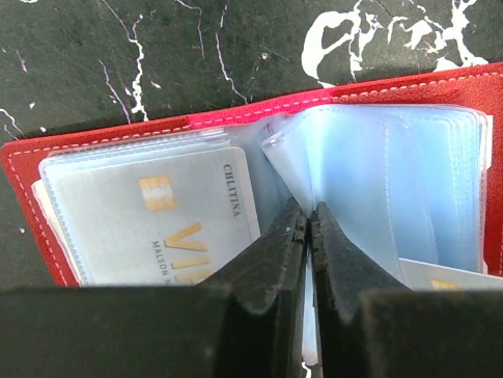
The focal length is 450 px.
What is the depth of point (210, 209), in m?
0.138
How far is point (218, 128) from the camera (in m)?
0.134
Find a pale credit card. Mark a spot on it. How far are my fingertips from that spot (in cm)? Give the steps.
Where the fingertips would meet: at (307, 210), depth ≈ 14.9 cm
Pale credit card: at (156, 219), depth ≈ 13.8 cm
Forward = object depth - fingertip depth = 13.8 - 14.9 = -1.1 cm
Right of the fingertips ≈ -4.6 cm
Down from the fingertips ≈ 0.2 cm
Straight-line distance = sqrt(forward^2 + right^2 + down^2) = sqrt((-1.1)^2 + (-4.6)^2 + 0.2^2) = 4.7 cm
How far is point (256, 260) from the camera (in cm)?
9.3
